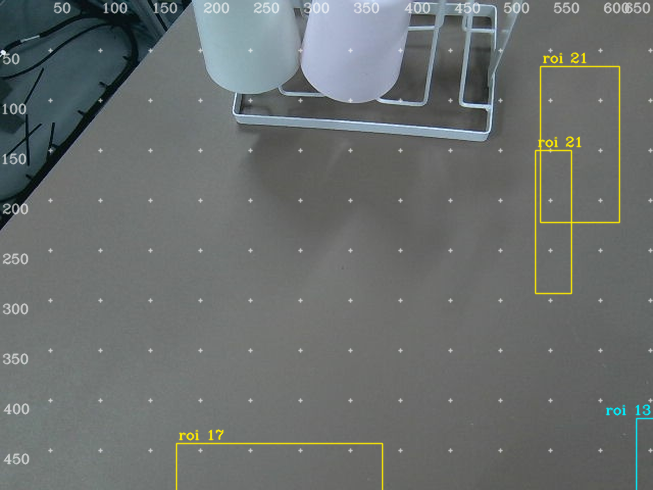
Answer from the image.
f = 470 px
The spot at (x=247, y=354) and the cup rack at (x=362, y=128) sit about 219 millimeters from each other.
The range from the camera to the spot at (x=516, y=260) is 386 millimeters.
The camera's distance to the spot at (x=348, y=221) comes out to 407 millimeters.
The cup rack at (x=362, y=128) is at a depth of 423 millimeters.
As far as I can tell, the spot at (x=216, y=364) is 386 millimeters from the camera.
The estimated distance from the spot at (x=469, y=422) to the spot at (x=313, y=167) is 244 millimeters.
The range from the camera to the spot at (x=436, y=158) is 415 millimeters.
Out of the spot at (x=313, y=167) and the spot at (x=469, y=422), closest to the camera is the spot at (x=469, y=422).
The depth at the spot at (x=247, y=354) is 386 millimeters.
